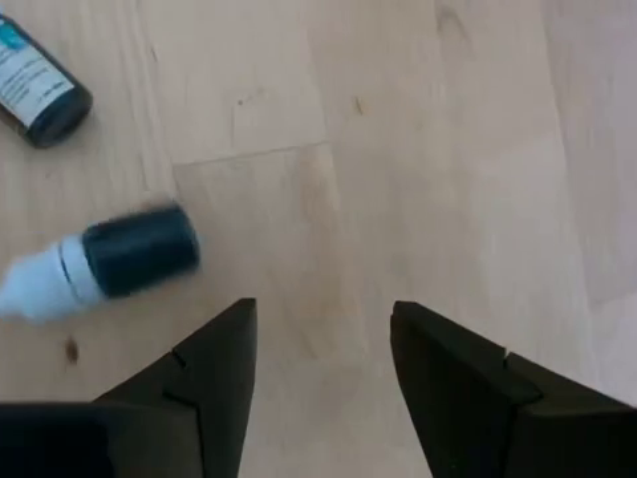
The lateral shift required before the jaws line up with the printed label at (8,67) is 67 millimeters to the left.
